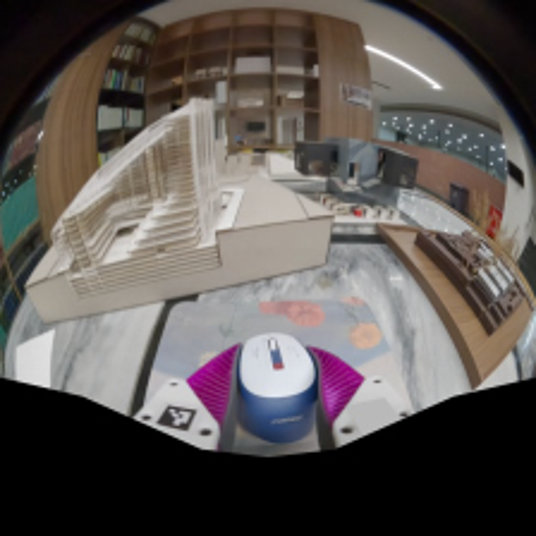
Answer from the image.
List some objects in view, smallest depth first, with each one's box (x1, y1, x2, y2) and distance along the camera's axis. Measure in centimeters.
1. white architectural model: [26, 98, 333, 321], 21.7 cm
2. floral mouse pad: [146, 297, 390, 402], 22.1 cm
3. book: [124, 108, 144, 129], 146.2 cm

